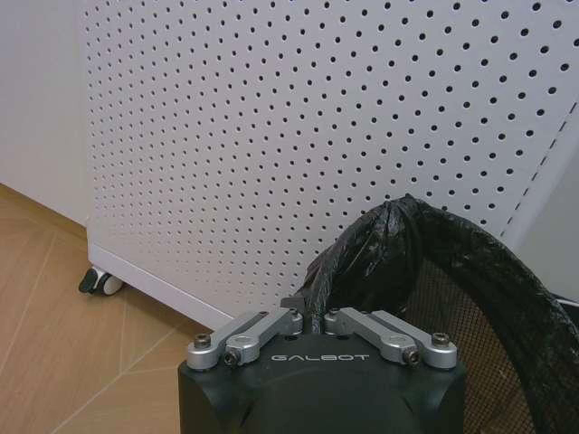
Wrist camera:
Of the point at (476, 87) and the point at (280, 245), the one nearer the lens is the point at (476, 87).
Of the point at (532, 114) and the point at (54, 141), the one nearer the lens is the point at (532, 114).
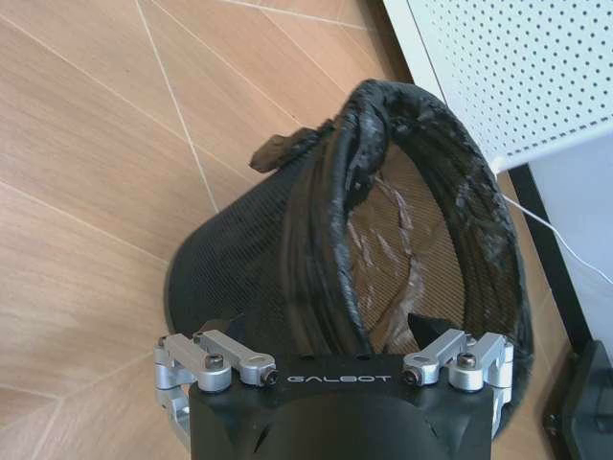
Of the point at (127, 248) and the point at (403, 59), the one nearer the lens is the point at (127, 248).
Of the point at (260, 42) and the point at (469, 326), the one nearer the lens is the point at (469, 326).
